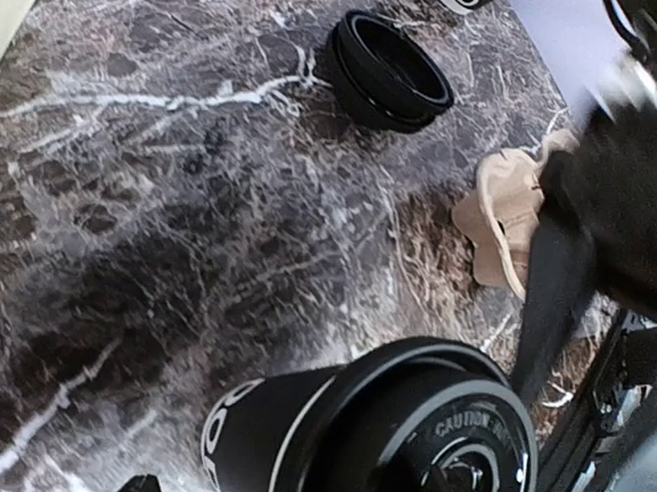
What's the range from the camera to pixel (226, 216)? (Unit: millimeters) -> ~220 mm
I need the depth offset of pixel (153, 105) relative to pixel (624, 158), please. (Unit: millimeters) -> ~78 mm
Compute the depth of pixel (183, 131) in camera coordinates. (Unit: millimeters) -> ~218 mm
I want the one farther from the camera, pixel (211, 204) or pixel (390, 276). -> Pixel (390, 276)
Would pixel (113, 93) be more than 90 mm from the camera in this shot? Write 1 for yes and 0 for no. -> 1
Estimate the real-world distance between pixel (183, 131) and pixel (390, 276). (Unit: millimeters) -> ~144 mm
